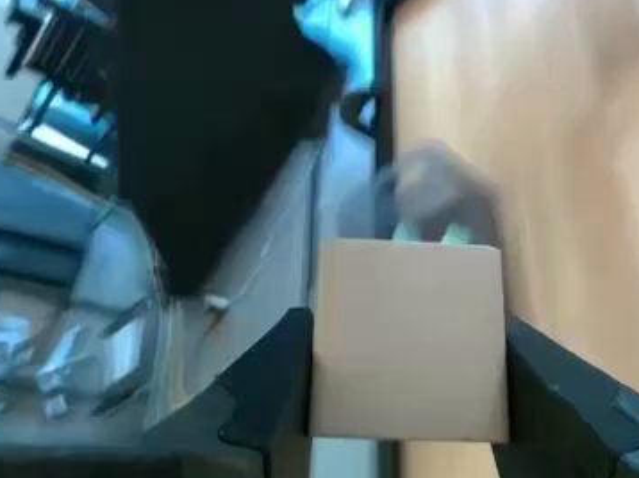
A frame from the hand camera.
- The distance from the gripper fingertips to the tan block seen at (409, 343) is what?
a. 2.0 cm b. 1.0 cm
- a
